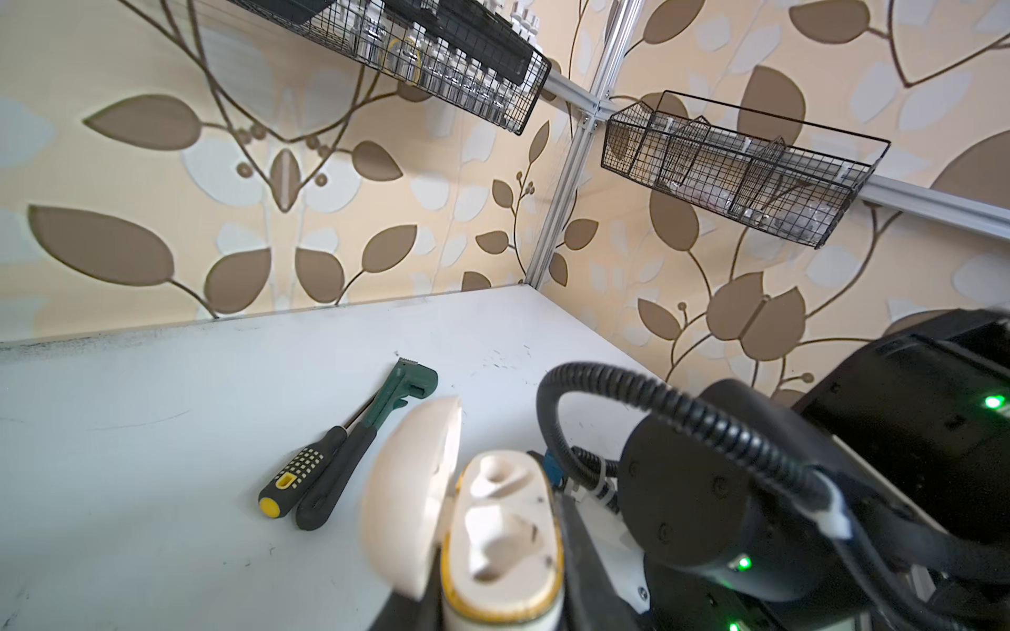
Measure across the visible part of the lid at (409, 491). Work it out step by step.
Actual size ≈ 1.6 cm
Opposite edges: (367, 481), (445, 500)
Size in pixels = √((445 − 367)² + (500 − 481)²) = 80 px
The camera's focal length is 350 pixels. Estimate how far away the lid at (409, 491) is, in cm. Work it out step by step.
Depth = focal length × actual size / size in pixels = 350 × 1.6 / 80 = 7.0 cm
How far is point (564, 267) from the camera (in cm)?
92.2
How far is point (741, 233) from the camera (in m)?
0.654
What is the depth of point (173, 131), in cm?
37.3
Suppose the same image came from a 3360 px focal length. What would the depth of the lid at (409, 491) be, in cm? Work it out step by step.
Depth = focal length × actual size / size in pixels = 3360 × 1.6 / 80 = 67.2 cm
